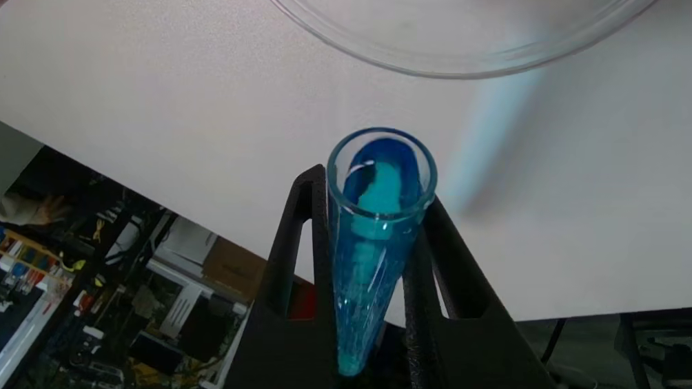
How far into the scene is the spot at pixel (243,256), counting from the camera (cm)? Answer in a sentence.
Answer: Its depth is about 251.4 cm.
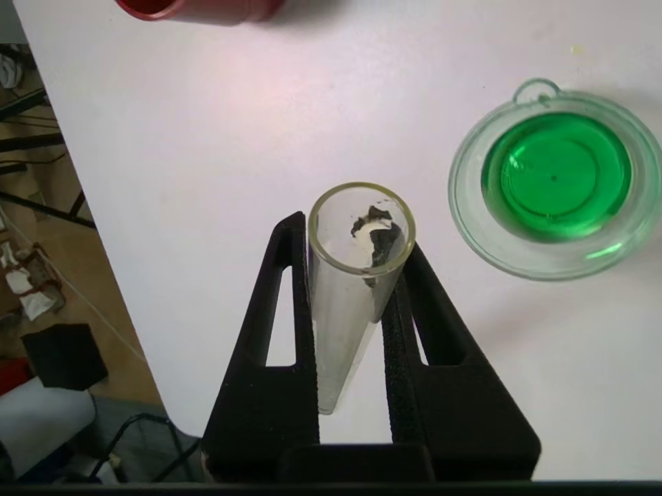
How far into the scene is the spot at pixel (294,38), counting from the camera (cm)? Answer in a sentence.
Answer: Its depth is about 29.2 cm.
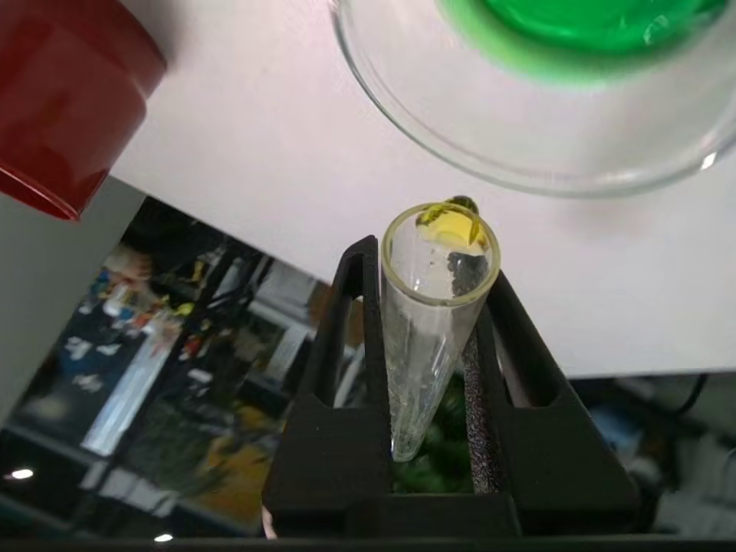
How far into the scene is the spot at pixel (730,221), counting from the camera (cm)? Answer in a sentence.
Answer: Its depth is about 17.4 cm.
